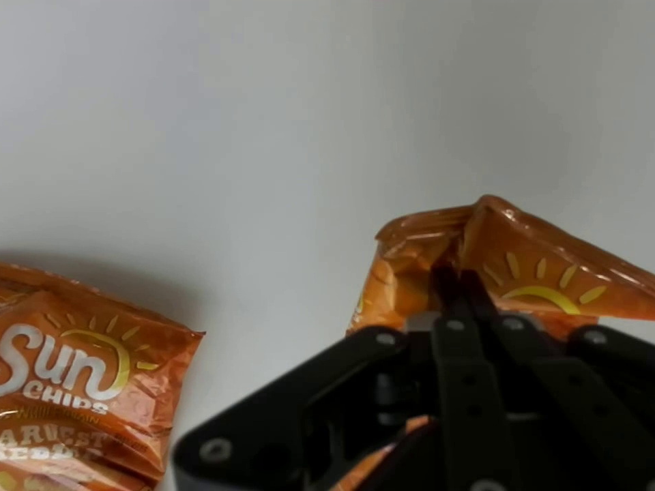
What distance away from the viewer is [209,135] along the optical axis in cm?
27.7

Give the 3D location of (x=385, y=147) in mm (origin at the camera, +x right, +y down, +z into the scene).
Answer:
(32, -55, 277)

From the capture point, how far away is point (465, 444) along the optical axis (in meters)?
0.08

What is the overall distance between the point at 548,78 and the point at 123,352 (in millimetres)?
267

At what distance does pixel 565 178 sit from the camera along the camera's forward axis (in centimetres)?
27.8

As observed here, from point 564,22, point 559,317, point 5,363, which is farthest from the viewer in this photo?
point 564,22

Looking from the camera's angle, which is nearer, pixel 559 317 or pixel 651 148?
pixel 559 317

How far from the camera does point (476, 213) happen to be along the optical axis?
0.16m

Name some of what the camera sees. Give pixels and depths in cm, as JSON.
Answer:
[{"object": "white bench", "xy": [281, 157], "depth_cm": 27.8}, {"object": "orange packet", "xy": [533, 269], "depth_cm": 15.6}]

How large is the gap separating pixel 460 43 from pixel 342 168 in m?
0.10

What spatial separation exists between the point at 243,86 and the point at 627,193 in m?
0.23

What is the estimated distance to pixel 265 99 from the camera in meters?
0.28

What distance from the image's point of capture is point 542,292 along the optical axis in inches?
6.16

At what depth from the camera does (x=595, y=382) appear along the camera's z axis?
9.3cm

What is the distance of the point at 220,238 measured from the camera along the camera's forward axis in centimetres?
27.9

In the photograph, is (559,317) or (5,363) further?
(5,363)

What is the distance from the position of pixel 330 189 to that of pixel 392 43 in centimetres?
8.7

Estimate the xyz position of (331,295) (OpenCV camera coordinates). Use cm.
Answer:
(0.2, 2.8, 28.1)
